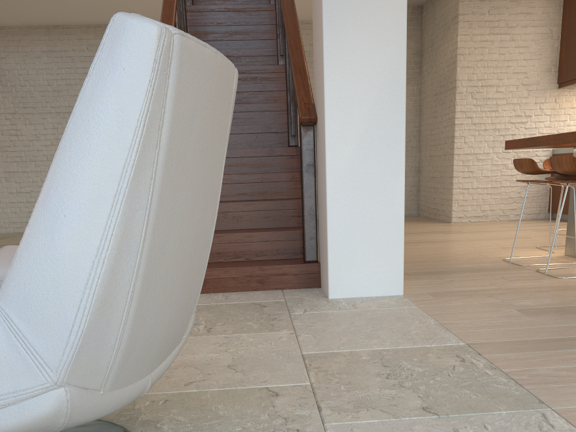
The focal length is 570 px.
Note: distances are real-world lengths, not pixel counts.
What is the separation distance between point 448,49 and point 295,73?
183 inches

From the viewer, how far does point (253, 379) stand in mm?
2008

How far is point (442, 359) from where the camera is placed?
2.15 m

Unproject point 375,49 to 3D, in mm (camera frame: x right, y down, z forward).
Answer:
(467, -865, 3250)

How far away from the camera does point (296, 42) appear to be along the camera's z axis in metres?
4.24

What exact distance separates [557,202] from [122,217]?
7.59 metres

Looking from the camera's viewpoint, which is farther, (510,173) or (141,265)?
(510,173)

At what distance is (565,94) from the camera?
7736 mm

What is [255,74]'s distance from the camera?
553 cm

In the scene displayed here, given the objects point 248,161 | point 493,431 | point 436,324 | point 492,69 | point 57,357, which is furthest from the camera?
point 492,69

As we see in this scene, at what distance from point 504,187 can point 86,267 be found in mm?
7509

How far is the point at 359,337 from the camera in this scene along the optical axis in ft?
8.19

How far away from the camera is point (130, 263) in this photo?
1.06m

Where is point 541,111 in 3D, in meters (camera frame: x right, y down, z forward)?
(3.28, -1.32, 7.73)

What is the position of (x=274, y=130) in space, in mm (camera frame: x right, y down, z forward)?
(-105, -674, 4827)

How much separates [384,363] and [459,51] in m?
6.30

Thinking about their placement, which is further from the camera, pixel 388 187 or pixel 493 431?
pixel 388 187

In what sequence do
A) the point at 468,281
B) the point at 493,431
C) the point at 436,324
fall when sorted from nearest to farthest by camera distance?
the point at 493,431 → the point at 436,324 → the point at 468,281

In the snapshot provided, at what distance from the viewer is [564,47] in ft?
24.9

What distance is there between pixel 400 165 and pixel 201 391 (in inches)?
74.5

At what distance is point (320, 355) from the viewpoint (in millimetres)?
2254

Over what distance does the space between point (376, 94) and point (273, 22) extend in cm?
331

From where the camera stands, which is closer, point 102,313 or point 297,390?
point 102,313
